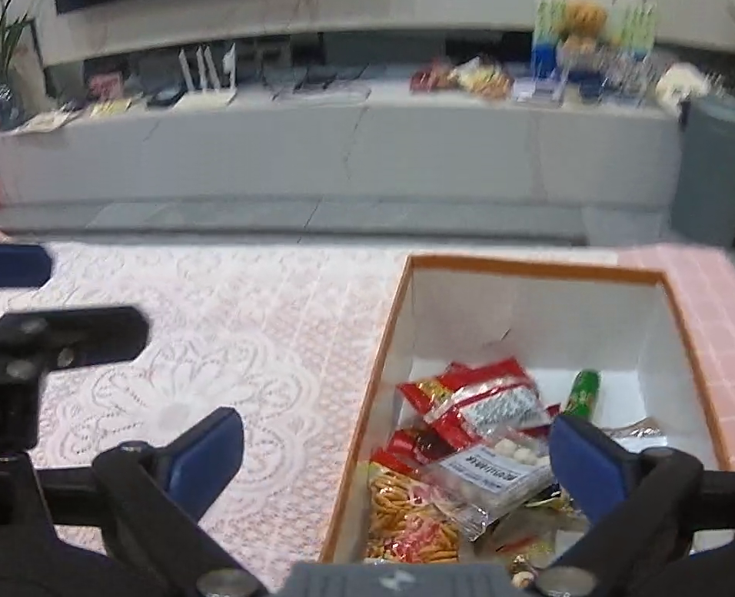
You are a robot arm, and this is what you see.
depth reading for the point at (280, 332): 0.57 meters
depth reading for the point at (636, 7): 1.46 meters
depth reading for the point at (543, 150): 1.54 meters
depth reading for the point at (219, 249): 0.72 meters
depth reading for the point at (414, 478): 0.35 meters
